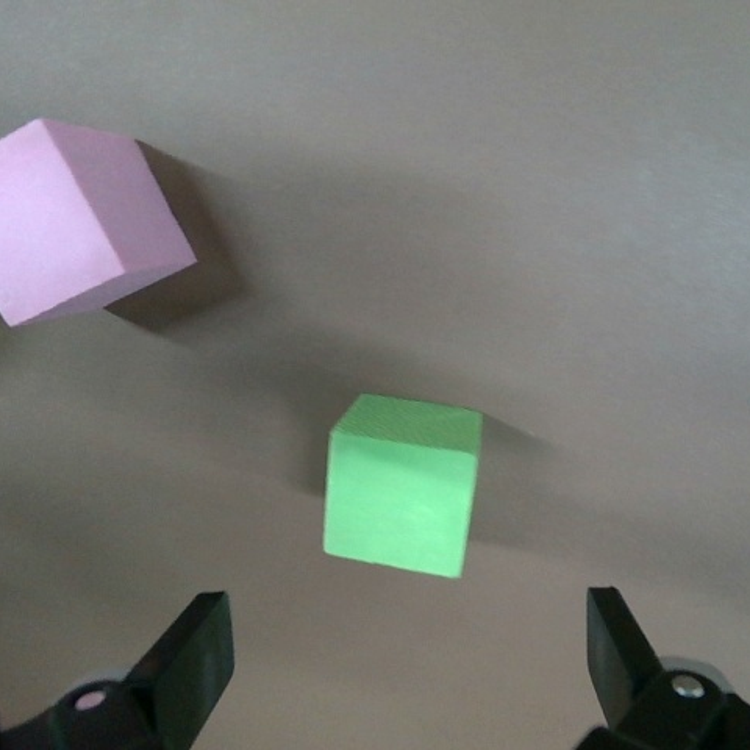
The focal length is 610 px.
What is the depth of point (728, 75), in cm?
25.5
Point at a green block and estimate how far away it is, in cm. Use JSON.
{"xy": [399, 485], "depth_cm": 25.1}
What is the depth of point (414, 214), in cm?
28.1
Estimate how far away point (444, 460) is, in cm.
24.5
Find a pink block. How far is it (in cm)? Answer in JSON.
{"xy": [66, 221], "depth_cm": 23.4}
